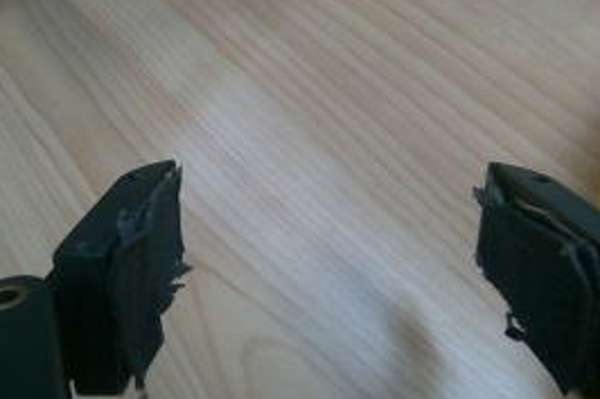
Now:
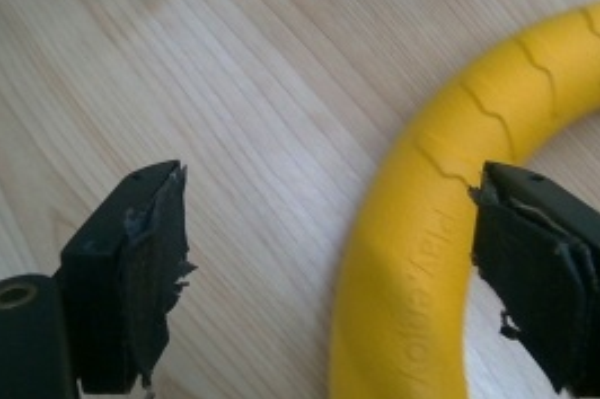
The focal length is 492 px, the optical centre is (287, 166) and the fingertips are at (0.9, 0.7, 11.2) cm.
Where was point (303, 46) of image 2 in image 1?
[453, 56]
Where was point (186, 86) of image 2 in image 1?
[327, 104]
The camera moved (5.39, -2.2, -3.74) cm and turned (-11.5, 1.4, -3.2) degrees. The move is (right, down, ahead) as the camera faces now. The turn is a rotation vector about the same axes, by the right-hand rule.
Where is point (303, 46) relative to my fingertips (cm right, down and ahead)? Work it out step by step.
Same point in image 1: (453, 56)
Lens distortion: small
With the camera's turn undone = (453, 56) rotated by (11.5, -1.4, 3.2) degrees = (459, -43)
Disparity in x = 459 − 303 = 156 px
Pixels from centre = 459 − 287 = 172 px
Depth = (focal length × move right − pixels from centre × move ahead) / disparity = (492 × 5.39 − 172 × (-3.74)) / 156 = (2651.88 − (-643.28)) / 156 = 3295.16 / 156 = 21.1 cm
Right of the camera = (x − centre x) × depth / focal length = (303 − 287) × 21.1 / 492 = 0.7 cm
Down from the camera = (y − centre y) × depth / focal length = (46 − 166) × 21.1 / 492 = -5.1 cm
From the fingertips = (right, down, depth) − fingertips = (0.7, -5.1, 21.1) − (0.9, 0.7, 11.2) = (-0.2, -5.8, 9.9) cm
Would the fingertips close on that exact spot? no
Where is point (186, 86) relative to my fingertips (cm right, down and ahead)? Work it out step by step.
Same point in image 1: (327, 104)
Lens distortion: small
With the camera's turn undone = (327, 104) rotated by (11.5, -1.4, 3.2) degrees = (323, 2)
Disparity in x = 323 − 186 = 137 px
Pixels from centre = 323 − 287 = 36 px
Depth = (focal length × move right − pixels from centre × move ahead) / disparity = (492 × 5.39 − 36 × (-3.74)) / 137 = (2651.88 − (-134.64)) / 137 = 2786.52 / 137 = 20.3 cm
Right of the camera = (x − centre x) × depth / focal length = (186 − 287) × 20.3 / 492 = -4.2 cm
Down from the camera = (y − centre y) × depth / focal length = (86 − 166) × 20.3 / 492 = -3.3 cm
From the fingertips = (right, down, depth) − fingertips = (-4.2, -3.3, 20.3) − (0.9, 0.7, 11.2) = (-5.1, -4.0, 9.1) cm
Would the fingertips close on that exact spot? no
